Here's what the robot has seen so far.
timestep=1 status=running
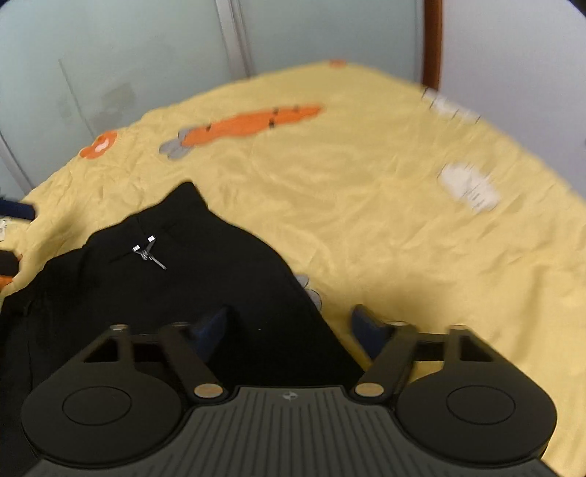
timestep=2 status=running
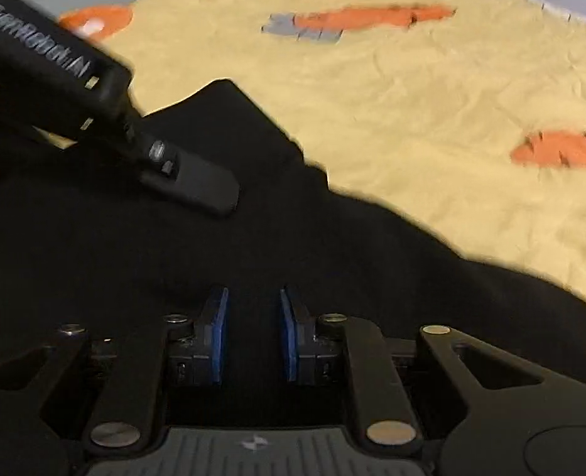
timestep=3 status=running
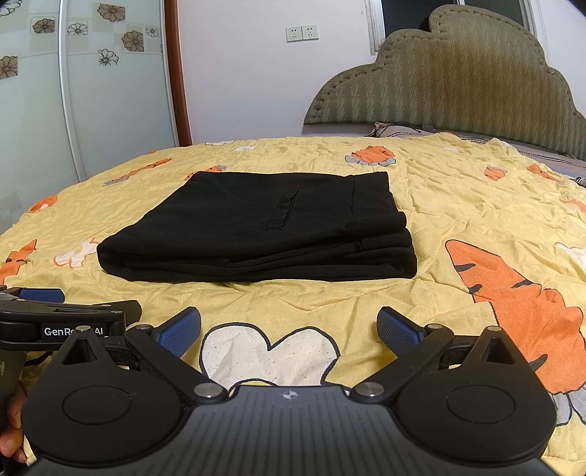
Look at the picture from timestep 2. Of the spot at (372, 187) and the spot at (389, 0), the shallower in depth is the spot at (372, 187).
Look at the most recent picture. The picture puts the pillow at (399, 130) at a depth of 40.6 inches.
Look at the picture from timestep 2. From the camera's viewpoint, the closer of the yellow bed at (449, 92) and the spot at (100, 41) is the yellow bed at (449, 92).
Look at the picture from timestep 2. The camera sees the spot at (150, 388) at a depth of 2.7 inches.
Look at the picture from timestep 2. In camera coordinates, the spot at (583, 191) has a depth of 8.9 inches.
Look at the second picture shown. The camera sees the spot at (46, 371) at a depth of 2.7 inches.
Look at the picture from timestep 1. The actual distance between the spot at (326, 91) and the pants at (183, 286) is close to 13.8 inches.
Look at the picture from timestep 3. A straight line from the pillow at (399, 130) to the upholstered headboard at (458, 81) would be 21.1 inches long.
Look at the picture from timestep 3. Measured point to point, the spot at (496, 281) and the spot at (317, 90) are 53.8 inches apart.
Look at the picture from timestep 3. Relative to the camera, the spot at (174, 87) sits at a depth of 50.6 inches.
